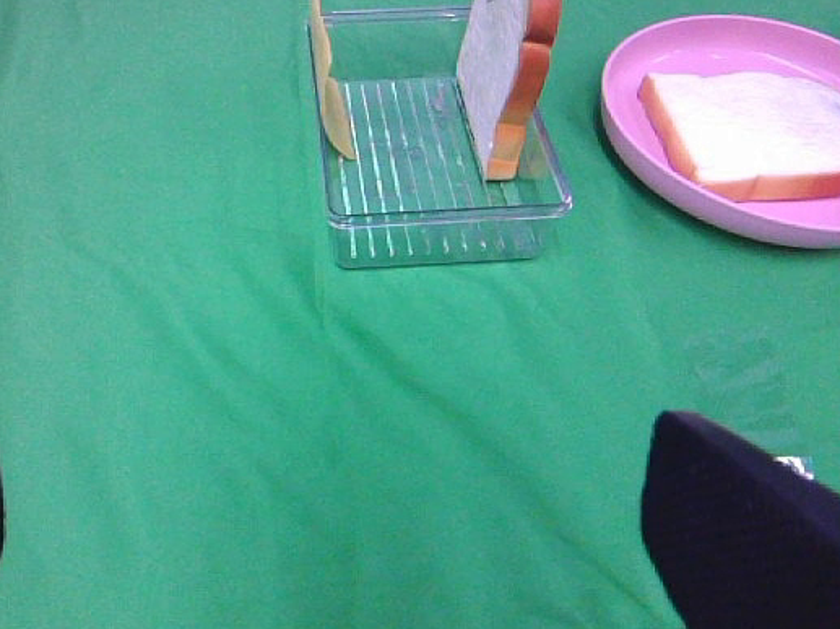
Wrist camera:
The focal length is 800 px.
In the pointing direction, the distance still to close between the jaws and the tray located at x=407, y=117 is 44 centimeters.
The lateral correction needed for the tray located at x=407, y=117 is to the right.
